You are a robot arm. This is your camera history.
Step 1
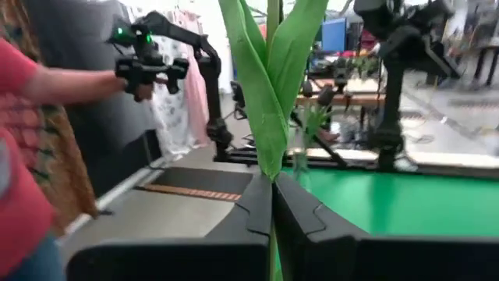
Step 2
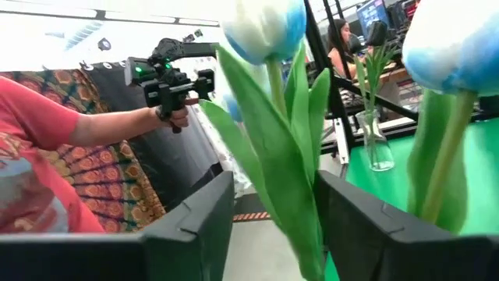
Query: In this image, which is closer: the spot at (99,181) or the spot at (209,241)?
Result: The spot at (209,241)
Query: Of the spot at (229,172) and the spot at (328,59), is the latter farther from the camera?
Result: Yep
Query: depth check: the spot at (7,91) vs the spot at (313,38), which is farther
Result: The spot at (313,38)
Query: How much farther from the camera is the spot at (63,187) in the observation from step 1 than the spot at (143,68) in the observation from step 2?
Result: 136.1 cm
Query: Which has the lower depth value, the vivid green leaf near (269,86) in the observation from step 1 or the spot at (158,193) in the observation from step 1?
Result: The vivid green leaf near (269,86) in the observation from step 1
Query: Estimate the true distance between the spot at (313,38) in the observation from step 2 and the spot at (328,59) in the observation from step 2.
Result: About 8.0 cm
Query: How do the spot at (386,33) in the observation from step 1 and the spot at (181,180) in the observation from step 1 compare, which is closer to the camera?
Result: The spot at (386,33) in the observation from step 1
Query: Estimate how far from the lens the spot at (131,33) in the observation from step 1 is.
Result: About 65.9 cm
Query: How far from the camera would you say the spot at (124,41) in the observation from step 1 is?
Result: About 65.0 cm
